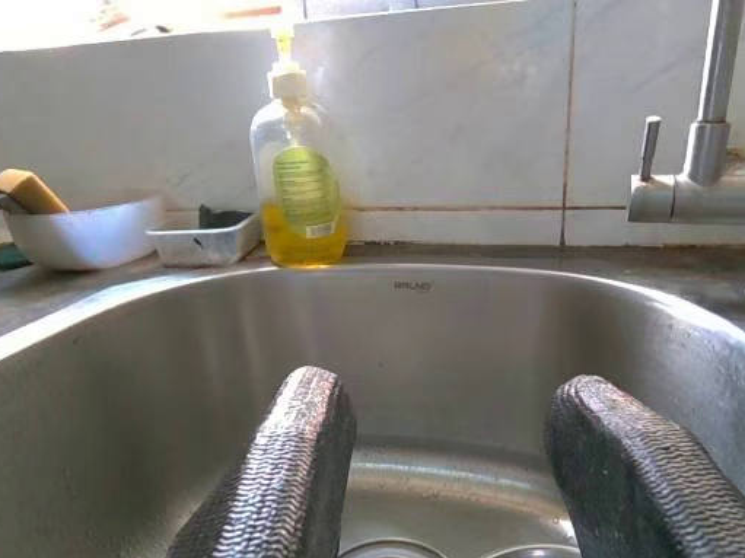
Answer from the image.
> I'd like to know the width of the bowl @ (105, 236). No need to be exact.
The width across the bowl @ (105, 236) works out to 2 inches.
> What's the biggest dimension of the bowl @ (105, 236)? No need to be exact.
At its longest, the bowl @ (105, 236) measures roughly 4 inches.
> What's the range from the camera to the bowl @ (105, 236)? No need to be exact.
The bowl @ (105, 236) is at a depth of 20 inches.
